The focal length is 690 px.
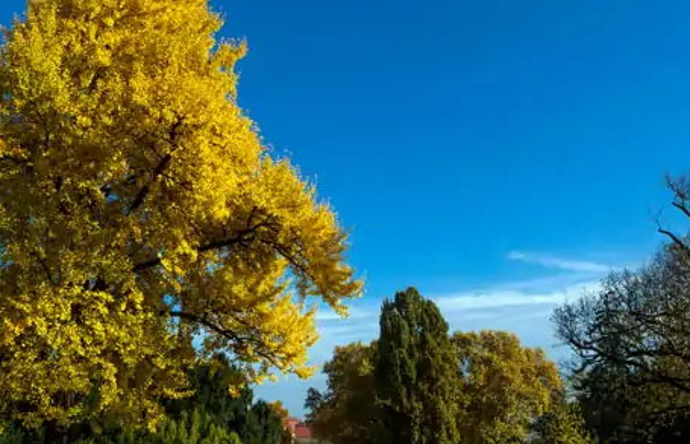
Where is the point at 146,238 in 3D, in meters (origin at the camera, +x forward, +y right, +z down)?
(15.25, -4.42, 0.37)

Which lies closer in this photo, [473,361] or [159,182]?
[159,182]

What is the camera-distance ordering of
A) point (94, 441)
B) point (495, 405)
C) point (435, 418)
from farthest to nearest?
1. point (495, 405)
2. point (435, 418)
3. point (94, 441)

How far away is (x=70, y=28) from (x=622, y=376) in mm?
26028

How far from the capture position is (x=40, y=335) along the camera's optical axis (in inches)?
499

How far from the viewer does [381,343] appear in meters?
52.7

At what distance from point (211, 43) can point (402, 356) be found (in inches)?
1497

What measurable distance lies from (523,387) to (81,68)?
53.1m

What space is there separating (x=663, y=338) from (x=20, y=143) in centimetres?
2497

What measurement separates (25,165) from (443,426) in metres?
42.0

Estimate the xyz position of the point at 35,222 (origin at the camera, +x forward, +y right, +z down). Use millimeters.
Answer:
(13790, -6241, -1)

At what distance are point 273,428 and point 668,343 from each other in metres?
18.7

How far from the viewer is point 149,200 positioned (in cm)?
1457

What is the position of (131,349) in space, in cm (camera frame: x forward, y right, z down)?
(1331, -414, 246)

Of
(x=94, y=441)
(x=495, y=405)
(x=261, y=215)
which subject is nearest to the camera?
(x=261, y=215)

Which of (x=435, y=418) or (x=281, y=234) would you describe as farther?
(x=435, y=418)

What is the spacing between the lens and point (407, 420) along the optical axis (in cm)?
5084

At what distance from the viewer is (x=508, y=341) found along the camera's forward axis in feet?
207

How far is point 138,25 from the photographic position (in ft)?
52.7

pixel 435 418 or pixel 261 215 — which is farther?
pixel 435 418

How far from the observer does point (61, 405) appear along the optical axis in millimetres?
14407

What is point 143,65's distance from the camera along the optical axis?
1506cm

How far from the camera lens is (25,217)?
46.3 feet
